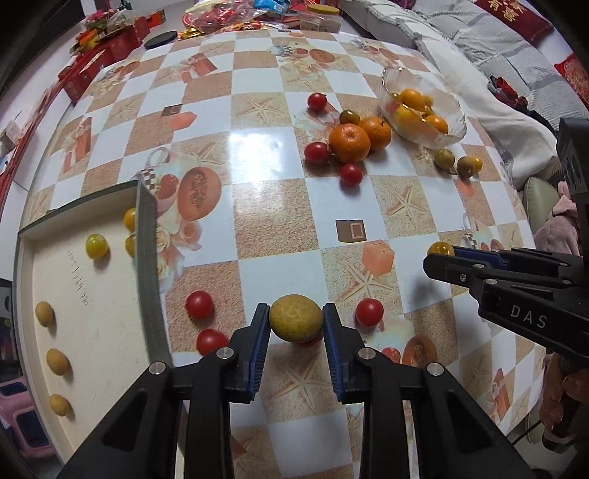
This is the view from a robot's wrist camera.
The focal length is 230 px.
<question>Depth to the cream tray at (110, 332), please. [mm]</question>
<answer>132</answer>
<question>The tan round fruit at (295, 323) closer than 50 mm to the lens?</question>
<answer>no</answer>
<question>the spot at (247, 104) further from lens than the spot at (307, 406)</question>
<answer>yes</answer>
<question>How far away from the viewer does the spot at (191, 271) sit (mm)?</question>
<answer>160</answer>
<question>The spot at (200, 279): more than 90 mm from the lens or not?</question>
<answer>yes</answer>
